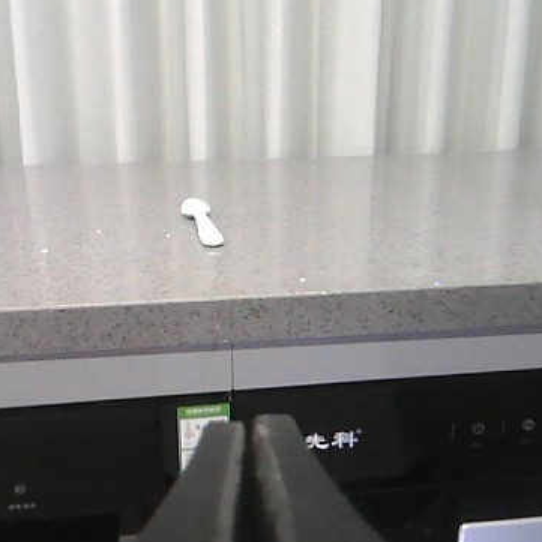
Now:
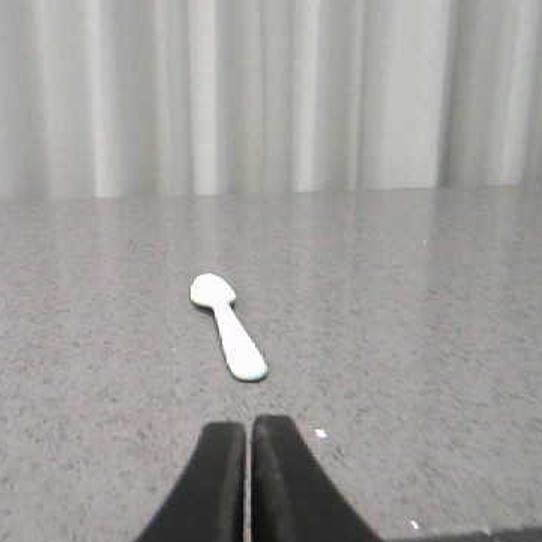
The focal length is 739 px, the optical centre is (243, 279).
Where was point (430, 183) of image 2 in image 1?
[369, 152]
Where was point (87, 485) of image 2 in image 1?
[119, 281]
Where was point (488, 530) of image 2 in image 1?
[324, 294]
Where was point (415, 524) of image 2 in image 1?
[287, 291]
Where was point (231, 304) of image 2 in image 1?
[207, 213]
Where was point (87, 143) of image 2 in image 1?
[110, 122]
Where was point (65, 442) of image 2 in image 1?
[105, 268]
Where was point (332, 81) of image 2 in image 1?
[294, 75]
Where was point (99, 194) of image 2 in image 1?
[119, 160]
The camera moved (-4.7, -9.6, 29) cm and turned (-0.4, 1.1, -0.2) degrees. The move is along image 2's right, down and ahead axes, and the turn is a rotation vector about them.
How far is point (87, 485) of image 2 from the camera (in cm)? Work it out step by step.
Match in image 1: (119, 281)
Lens distortion: small
Without the rotation = (119, 281) rotated by (0.4, -1.1, 0.2) degrees = (104, 275)
Shift in y = 275 - 485 = -210 px
Pixels from centre = 275 - 279 = -4 px
Depth = (focal length * move down - pixels from centre * move ahead) / shift = (739 * (-9.6) - (-4) * 29) / (-210) = (-7094.4 - (-116)) / (-210) = -6978.4 / (-210) = 33.2 cm
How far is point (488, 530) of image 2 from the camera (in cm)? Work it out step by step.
Match in image 1: (324, 294)
Lens distortion: small
Without the rotation = (324, 294) rotated by (0.4, -1.1, 0.2) degrees = (310, 289)
Shift in y = 289 - 530 = -241 px
Pixels from centre = 289 - 279 = 10 px
Depth = (focal length * move down - pixels from centre * move ahead) / shift = (739 * (-9.6) - 10 * 29) / (-241) = (-7094.4 - 290) / (-241) = -7384.4 / (-241) = 30.6 cm
